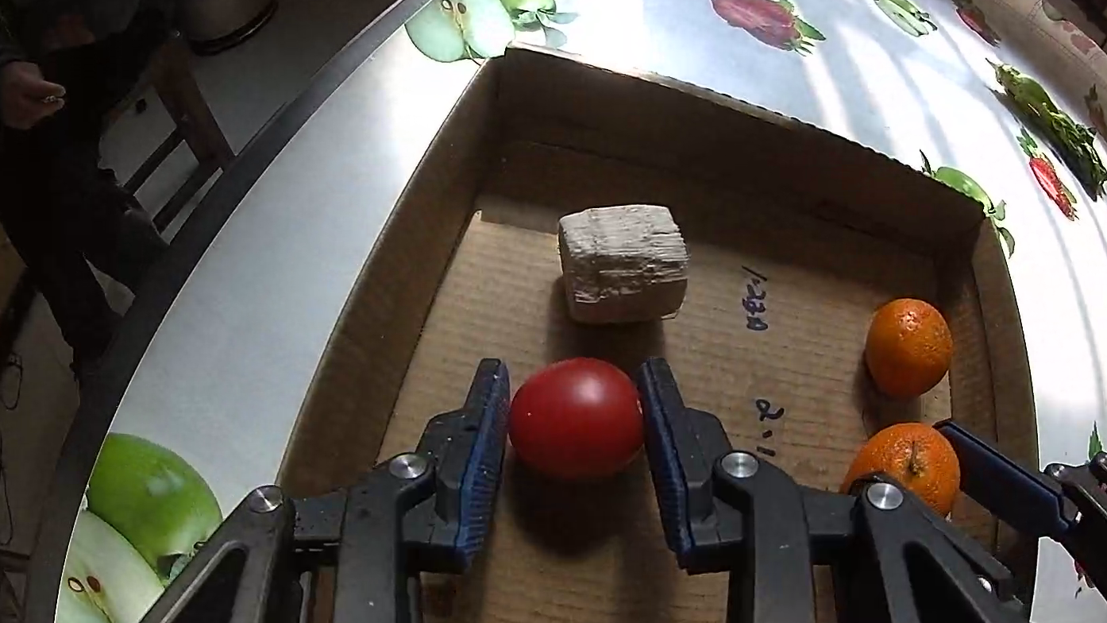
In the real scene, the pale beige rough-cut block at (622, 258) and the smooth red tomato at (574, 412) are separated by 4 cm, point to point.
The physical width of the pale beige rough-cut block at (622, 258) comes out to 3 cm.
